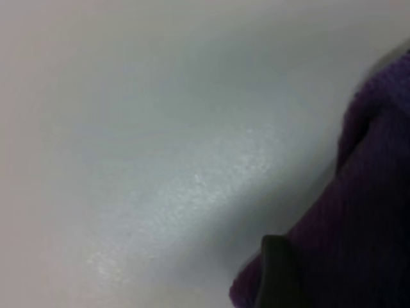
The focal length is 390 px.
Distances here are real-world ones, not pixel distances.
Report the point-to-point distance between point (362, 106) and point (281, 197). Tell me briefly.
My estimate is 0.04 meters.
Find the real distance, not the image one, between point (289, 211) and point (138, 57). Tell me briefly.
Roughly 0.08 meters.
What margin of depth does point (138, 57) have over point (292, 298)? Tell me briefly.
That's about 0.05 meters.
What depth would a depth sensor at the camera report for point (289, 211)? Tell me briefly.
Roughly 0.14 meters from the viewpoint.
